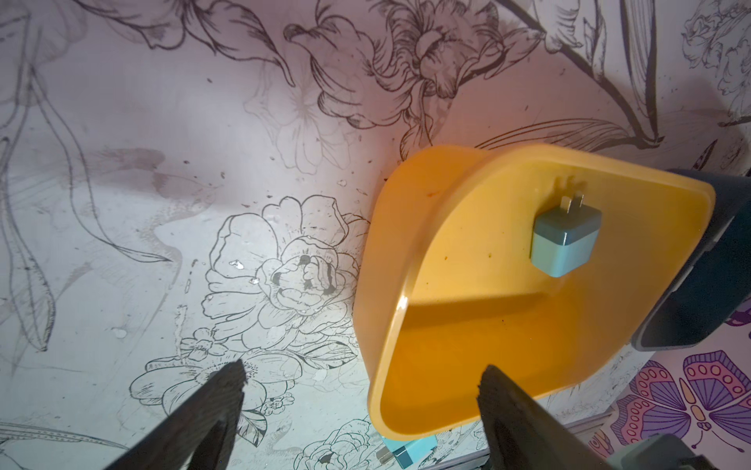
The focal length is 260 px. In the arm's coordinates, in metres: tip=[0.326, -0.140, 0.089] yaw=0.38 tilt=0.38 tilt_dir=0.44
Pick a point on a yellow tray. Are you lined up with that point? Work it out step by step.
Yellow tray: pixel (457, 307)
Going straight down, the gripper lands at: (315, 264)
Gap right in the picture: about 0.118 m
Gap up in the picture: about -0.066 m
Picture right, in the arm's axes = (cos(yaw), sin(yaw)) = (cos(0.38), sin(0.38)) = (0.929, 0.371)
Picture up, in the arm's axes = (-sin(yaw), cos(yaw)) = (-0.371, 0.929)
Move = gap right * picture right + gap up * picture up = 0.118 * (0.929, 0.371) + (-0.066) * (-0.371, 0.929) = (0.134, -0.018) m
New position = tip + move = (0.326, -0.140) + (0.134, -0.018) = (0.460, -0.158) m
Distance to move = sqrt(0.134^2 + (-0.018)^2) = 0.135 m
Lined up (within 0.02 m)? 0.135 >= 0.02, so no
